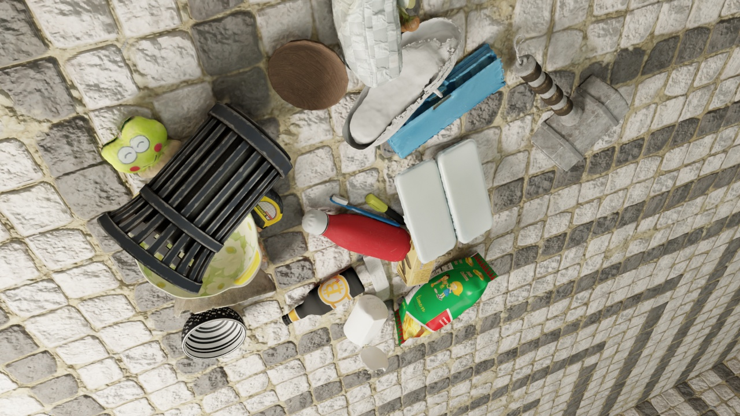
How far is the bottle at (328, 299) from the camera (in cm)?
111.5
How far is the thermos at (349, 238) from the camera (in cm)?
101.6
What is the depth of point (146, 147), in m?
0.737
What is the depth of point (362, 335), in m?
1.150
